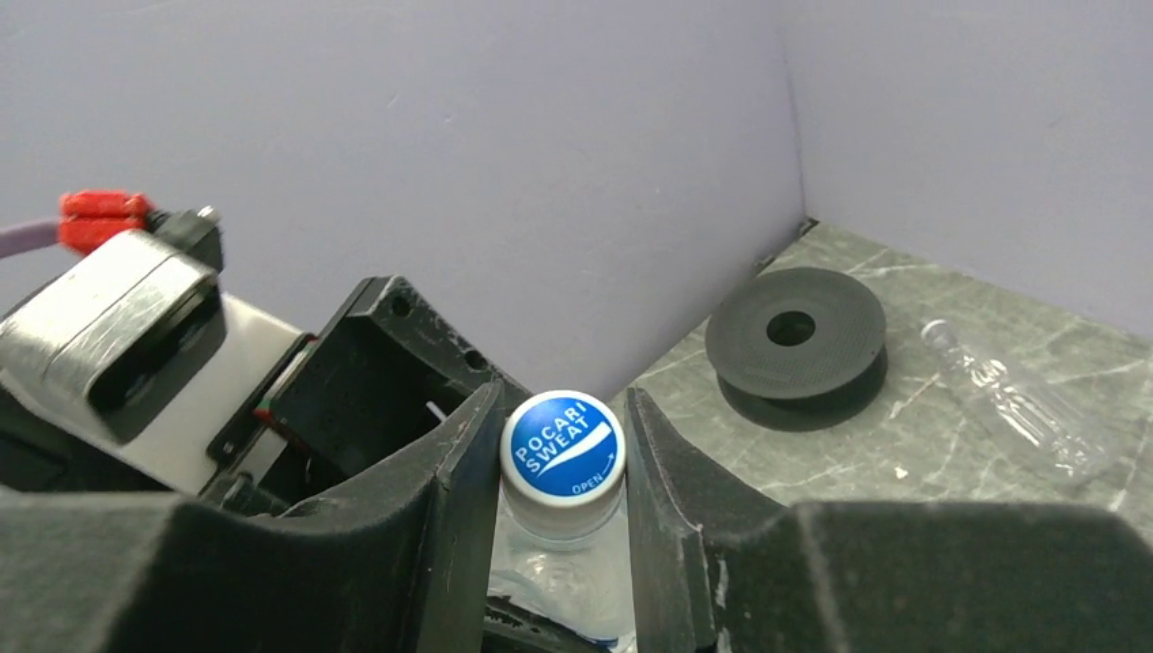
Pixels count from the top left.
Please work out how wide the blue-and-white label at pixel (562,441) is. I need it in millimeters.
23 mm

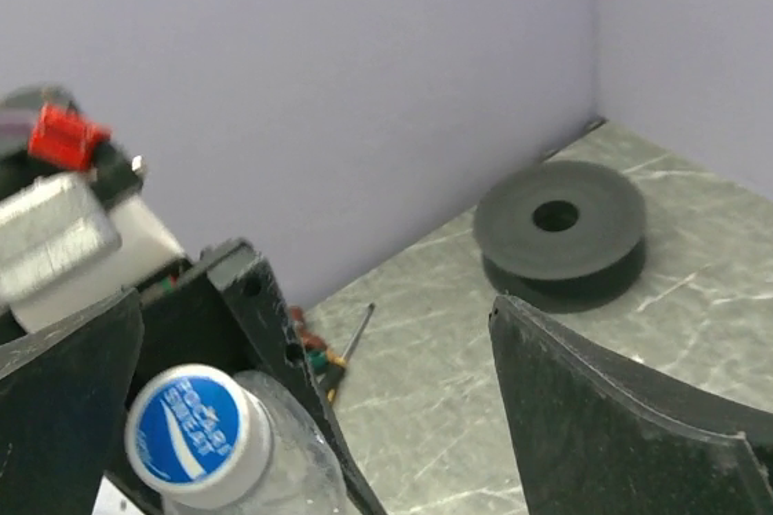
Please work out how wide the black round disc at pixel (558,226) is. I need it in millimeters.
189 mm

